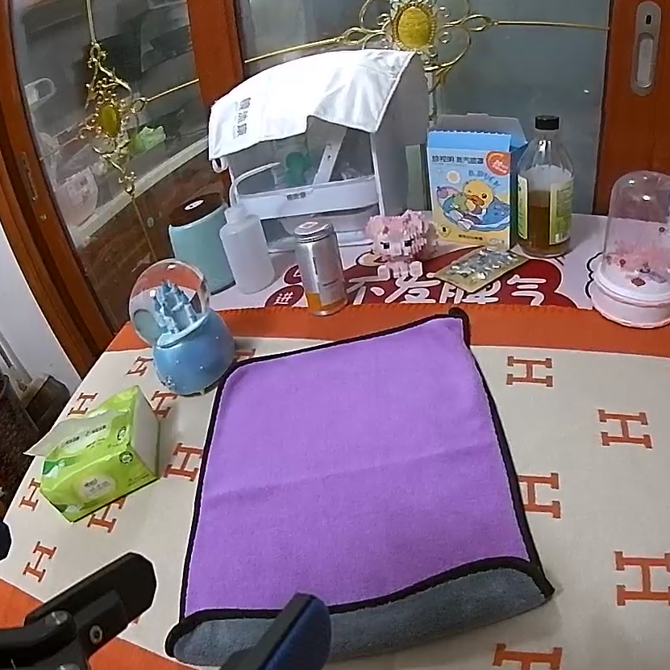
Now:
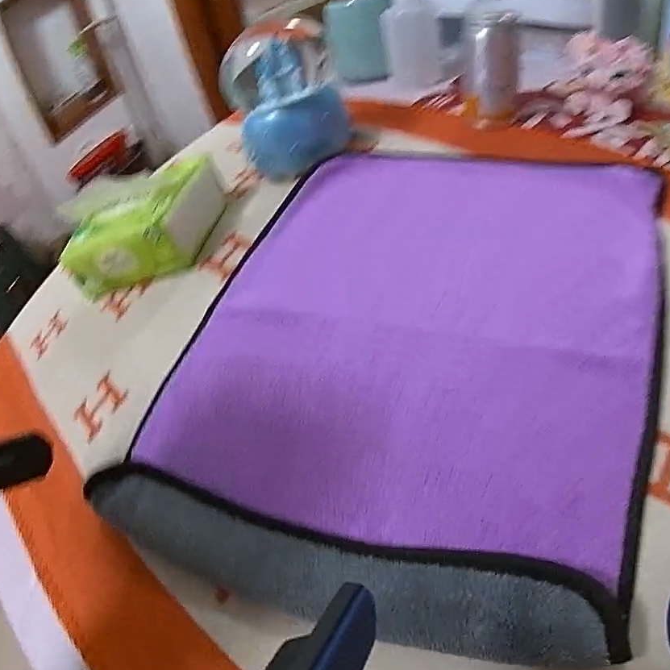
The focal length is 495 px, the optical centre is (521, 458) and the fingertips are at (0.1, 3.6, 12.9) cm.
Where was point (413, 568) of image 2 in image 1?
[416, 595]
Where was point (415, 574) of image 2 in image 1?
[420, 598]
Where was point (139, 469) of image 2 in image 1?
[206, 617]
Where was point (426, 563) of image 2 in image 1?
[423, 590]
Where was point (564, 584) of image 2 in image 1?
[501, 566]
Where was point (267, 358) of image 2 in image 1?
[260, 521]
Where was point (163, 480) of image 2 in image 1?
[229, 616]
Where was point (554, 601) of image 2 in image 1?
[500, 577]
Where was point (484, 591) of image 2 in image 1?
[461, 588]
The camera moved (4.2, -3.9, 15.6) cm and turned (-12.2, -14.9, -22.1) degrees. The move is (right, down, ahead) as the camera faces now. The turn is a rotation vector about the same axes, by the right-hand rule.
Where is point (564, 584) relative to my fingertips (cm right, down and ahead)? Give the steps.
Same point in image 1: (501, 566)
Lens distortion: small
With the camera's turn undone = (501, 566) rotated by (12.2, 14.9, 22.1) degrees = (609, 471)
Parallax in y = 471 − 584 = -113 px
Pixels from centre = 471 − 458 = 13 px
Depth = (focal length × move down − pixels from centre × move ahead) ÷ parallax = (495 × (-3.9) − 13 × 15.6) ÷ (-113) = (-1930.5 − 202.8) ÷ (-113) = -2133.3 ÷ (-113) = 18.9 cm
Right of the camera = (x − centre x) × depth ÷ focal length = (564 − 521) × 18.9 ÷ 495 = 1.6 cm
Down from the camera = (y − centre y) × depth ÷ focal length = (584 − 458) × 18.9 ÷ 495 = 4.8 cm
Offset = (right, down, depth) − fingertips = (1.6, 4.8, 18.9) − (0.1, 3.6, 12.9) = (1.5, 1.2, 6.0) cm
Would closing now pinch that exact spot? no
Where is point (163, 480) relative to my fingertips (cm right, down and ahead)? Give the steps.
Same point in image 1: (229, 616)
Lens distortion: large, but it has little effect on this depth
With the camera's turn undone = (229, 616) rotated by (12.2, 14.9, 22.1) degrees = (371, 415)
Parallax in x = 371 − 163 = 208 px
Pixels from centre = 371 − 521 = -150 px
Depth = (focal length × move right − pixels from centre × move ahead) ÷ parallax = (495 × 4.2 − (-150) × 15.6) ÷ 208 = (2079 − (-2340)) ÷ 208 = 4419 ÷ 208 = 21.2 cm
Right of the camera ≈ -19.0 cm
Down from the camera ≈ 1.2 cm
Offset = (right, down, depth) − fingertips = (-19.0, 1.2, 21.2) − (0.1, 3.6, 12.9) = (-19.1, -2.4, 8.3) cm
Would closing now pinch that exact spot? no
